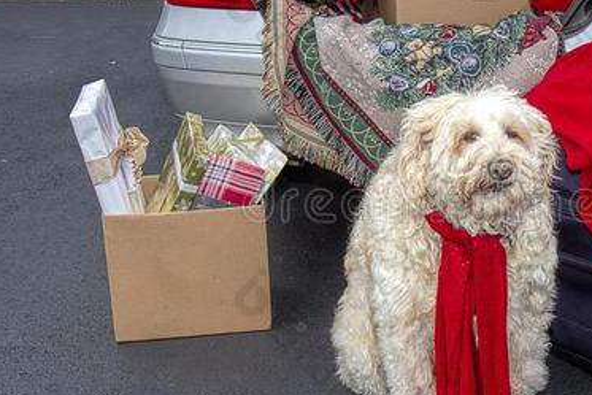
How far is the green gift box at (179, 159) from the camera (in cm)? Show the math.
Edge pixels: (199, 115), (158, 213)
Physical size ≈ 37.0 cm
Size in the image = sqrt((199 - 158)^2 + (213 - 115)^2) = 106 px
Focal length ≈ 1060 px
Depth = focal length * physical size / size in the image = 1060 * 37.0 / 106 = 370.0 cm
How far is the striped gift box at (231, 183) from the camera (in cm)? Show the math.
Edge pixels: (200, 181), (264, 181)
Physical size ≈ 21.6 cm
Size in the image = 264 - 200 = 64 px
Depth = focal length * physical size / size in the image = 1060 * 21.6 / 64 = 357.8 cm
